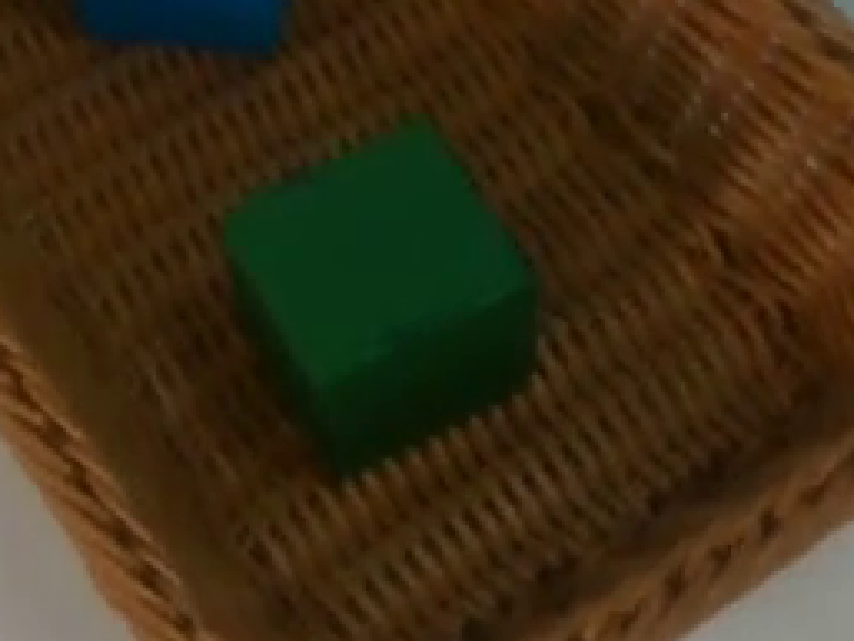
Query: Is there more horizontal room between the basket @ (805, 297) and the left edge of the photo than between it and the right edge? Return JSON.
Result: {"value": "yes"}
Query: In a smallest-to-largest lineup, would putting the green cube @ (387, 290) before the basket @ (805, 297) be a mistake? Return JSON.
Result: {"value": "no"}
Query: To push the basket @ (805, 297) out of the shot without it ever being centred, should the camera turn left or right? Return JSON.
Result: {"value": "left"}
